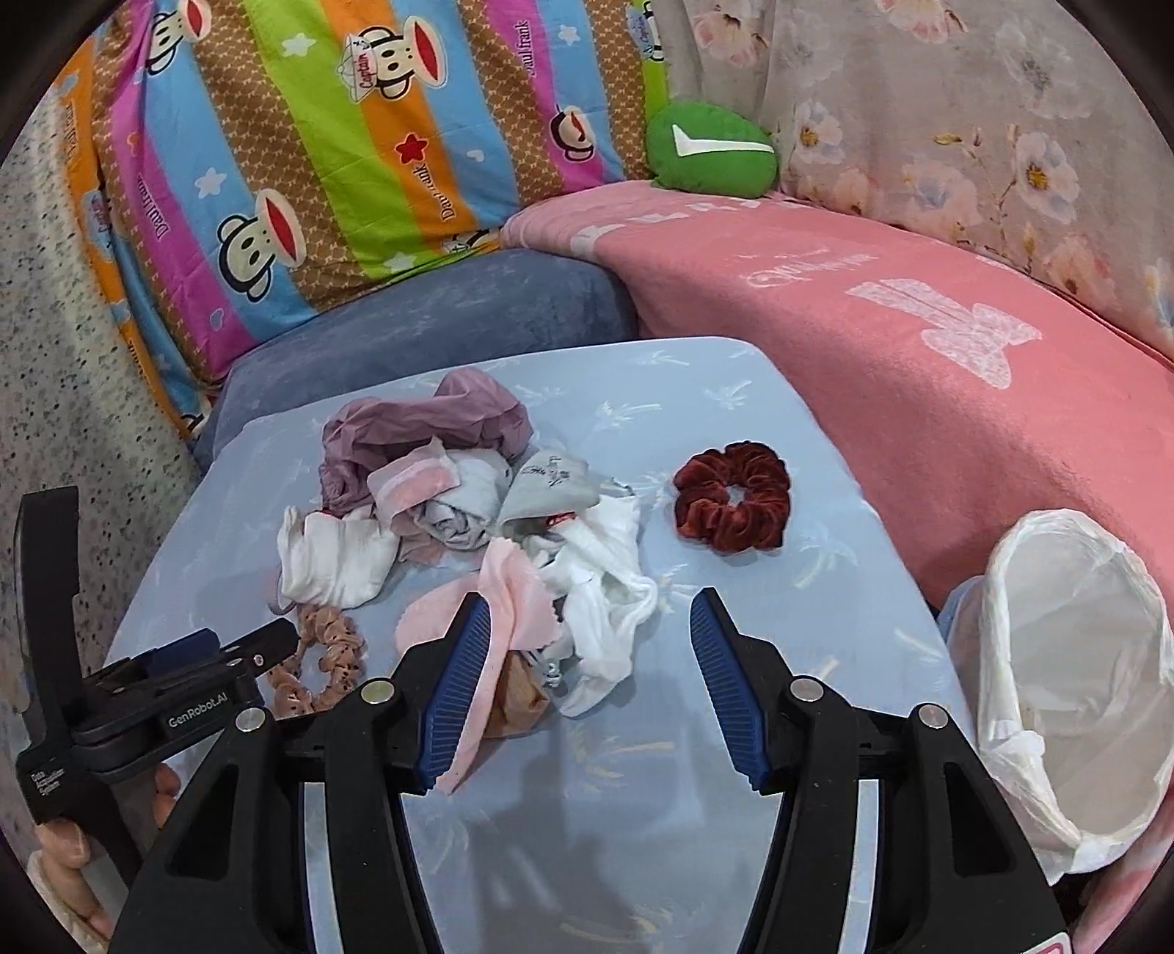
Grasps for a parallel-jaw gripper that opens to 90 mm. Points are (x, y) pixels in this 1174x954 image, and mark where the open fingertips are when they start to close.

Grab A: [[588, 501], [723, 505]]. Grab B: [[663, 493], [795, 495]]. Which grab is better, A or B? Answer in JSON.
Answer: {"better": "B", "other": "finger_hits_object"}

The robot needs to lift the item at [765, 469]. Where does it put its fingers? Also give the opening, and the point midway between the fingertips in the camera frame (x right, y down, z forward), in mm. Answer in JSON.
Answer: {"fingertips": [[660, 491], [801, 509]], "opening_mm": 90, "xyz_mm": [87, 4, 273]}

